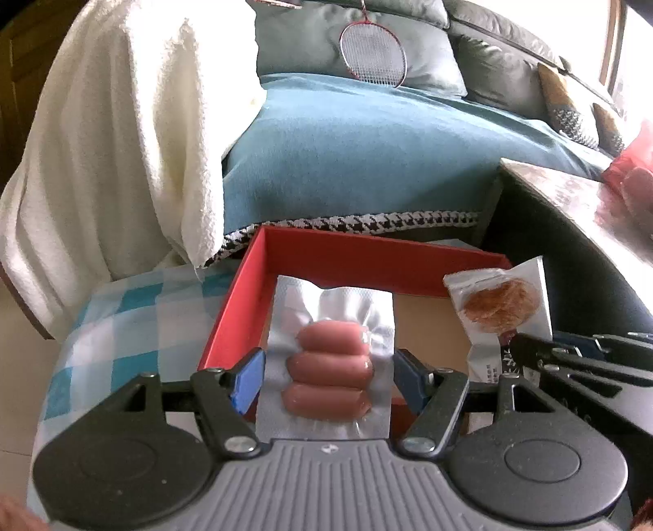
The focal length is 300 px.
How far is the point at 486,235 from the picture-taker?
1.380 feet

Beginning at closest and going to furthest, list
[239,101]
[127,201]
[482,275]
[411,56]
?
[482,275], [127,201], [239,101], [411,56]

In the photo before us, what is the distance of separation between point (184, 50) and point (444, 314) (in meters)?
0.37

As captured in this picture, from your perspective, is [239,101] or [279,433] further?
[239,101]

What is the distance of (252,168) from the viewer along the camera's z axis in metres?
0.28

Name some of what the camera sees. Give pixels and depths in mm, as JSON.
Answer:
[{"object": "blue-and-white checked cloth", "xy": [123, 327], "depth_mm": 274}, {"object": "teal blanket", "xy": [367, 143], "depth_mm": 310}, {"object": "open red box", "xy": [327, 255], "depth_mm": 329}, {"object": "silver sausage pack", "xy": [331, 360], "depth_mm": 144}, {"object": "cookie packet", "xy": [498, 306], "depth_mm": 170}]

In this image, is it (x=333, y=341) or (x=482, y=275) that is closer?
(x=333, y=341)

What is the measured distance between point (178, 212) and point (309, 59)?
623mm

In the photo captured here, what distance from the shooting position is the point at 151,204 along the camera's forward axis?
0.27m

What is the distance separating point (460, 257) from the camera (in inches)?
12.61

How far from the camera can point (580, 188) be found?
1.171ft

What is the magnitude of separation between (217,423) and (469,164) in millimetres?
398

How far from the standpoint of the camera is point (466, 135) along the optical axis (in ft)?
1.20

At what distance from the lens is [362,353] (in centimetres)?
14.7

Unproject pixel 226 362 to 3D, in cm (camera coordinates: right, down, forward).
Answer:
(-8.0, 6.1, 22.3)

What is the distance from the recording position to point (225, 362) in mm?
223

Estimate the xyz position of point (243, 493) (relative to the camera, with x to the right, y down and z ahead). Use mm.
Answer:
(-16, 38, 45)

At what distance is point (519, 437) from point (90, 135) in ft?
1.16
